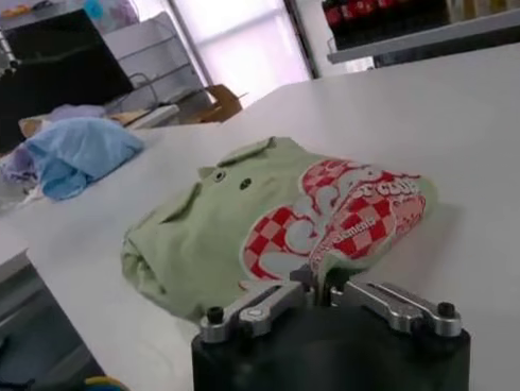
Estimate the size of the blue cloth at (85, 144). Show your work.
Actual size ≈ 19.0 cm
Opposite edges: (38, 177), (115, 124)
Size in pixels = sqrt((115 - 38)^2 + (177 - 124)^2) = 93 px
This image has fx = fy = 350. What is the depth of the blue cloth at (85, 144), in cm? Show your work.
Depth = focal length * actual size / size in pixels = 350 * 19.0 / 93 = 71.5 cm
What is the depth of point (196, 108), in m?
3.033
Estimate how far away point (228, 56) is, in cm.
268.8
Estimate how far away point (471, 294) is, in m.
0.206
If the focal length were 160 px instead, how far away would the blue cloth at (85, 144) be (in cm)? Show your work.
Depth = focal length * actual size / size in pixels = 160 * 19.0 / 93 = 32.7 cm
